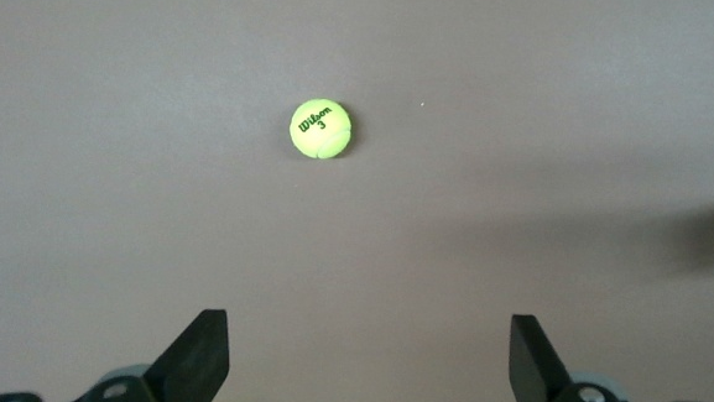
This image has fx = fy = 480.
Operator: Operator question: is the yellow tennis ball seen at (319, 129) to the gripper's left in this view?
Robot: yes
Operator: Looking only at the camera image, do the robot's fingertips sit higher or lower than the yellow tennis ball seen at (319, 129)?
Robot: lower
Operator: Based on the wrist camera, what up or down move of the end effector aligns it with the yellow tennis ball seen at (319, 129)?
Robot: up by 6.4 centimetres
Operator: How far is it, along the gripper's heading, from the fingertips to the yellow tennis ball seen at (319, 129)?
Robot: 36.8 centimetres
